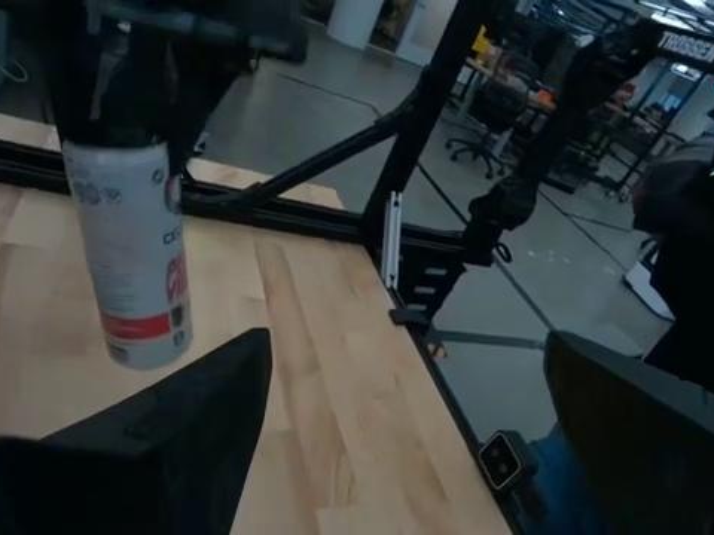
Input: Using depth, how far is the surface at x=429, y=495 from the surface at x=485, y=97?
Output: 532.9 centimeters
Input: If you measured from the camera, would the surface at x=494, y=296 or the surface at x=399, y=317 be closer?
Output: the surface at x=399, y=317
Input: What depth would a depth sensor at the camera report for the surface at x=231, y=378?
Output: 8.2 centimeters
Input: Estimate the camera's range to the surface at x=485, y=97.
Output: 518.6 centimeters
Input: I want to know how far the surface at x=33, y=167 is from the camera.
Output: 61.9 centimeters
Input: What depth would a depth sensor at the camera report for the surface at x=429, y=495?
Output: 46.1 centimeters
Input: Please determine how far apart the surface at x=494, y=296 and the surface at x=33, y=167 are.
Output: 259.5 centimeters
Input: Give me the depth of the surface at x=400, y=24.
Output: 596.7 centimeters
